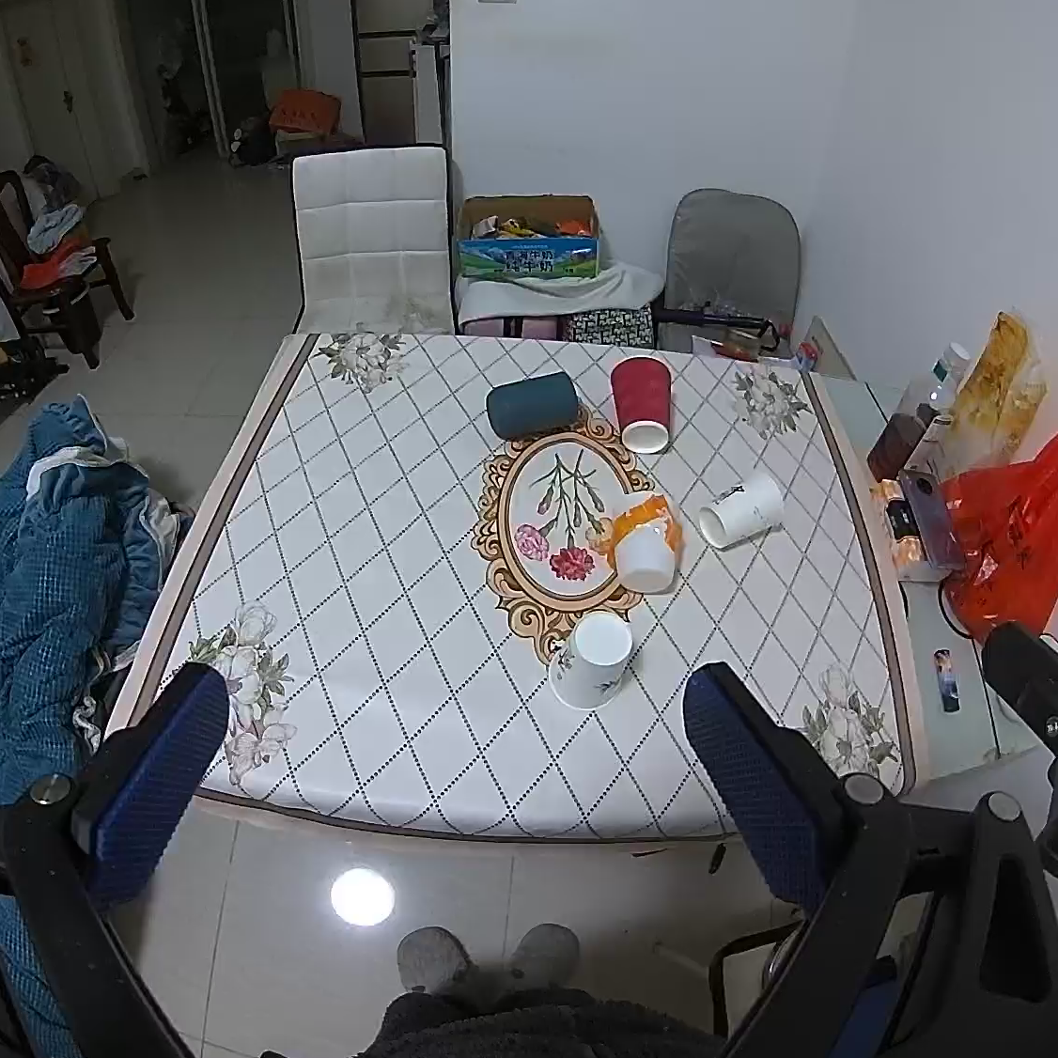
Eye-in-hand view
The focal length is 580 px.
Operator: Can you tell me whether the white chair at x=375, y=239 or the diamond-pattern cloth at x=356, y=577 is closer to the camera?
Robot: The diamond-pattern cloth is nearer the lens.
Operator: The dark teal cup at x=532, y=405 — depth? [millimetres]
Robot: Roughly 701 millimetres.
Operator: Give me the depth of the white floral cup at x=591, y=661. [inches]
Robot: The white floral cup at x=591, y=661 sits about 18.0 inches away.
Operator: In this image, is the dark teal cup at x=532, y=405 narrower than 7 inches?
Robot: Yes
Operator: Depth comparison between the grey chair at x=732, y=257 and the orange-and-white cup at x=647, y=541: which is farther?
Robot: The grey chair lies farther out.
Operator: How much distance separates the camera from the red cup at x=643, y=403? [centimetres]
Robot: The depth is 69.0 centimetres.
